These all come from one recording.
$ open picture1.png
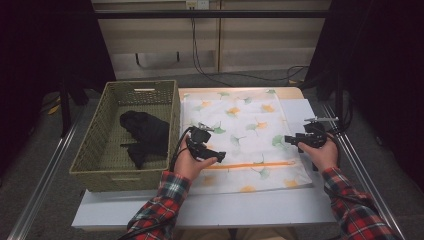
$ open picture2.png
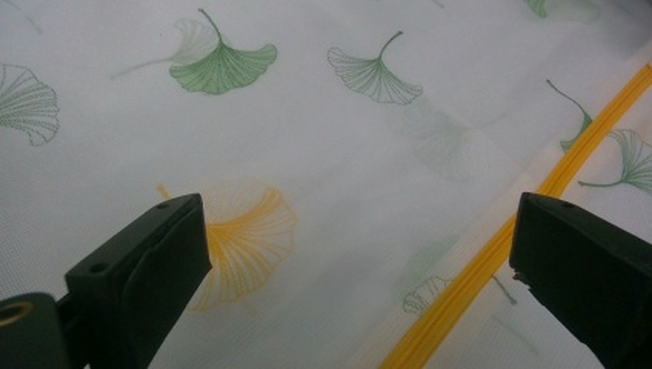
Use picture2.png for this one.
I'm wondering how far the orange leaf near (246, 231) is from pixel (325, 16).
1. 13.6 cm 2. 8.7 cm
1. 13.6 cm
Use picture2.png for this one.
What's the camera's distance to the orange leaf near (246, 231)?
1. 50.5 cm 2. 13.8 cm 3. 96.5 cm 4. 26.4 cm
2. 13.8 cm
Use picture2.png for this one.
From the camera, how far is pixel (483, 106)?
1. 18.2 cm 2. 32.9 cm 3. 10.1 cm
1. 18.2 cm
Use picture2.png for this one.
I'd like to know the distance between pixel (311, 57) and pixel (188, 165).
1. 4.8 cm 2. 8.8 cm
2. 8.8 cm
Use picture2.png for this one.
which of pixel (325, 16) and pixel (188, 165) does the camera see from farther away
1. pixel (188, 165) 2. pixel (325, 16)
2. pixel (325, 16)
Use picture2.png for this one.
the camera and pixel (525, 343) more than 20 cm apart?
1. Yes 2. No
2. No
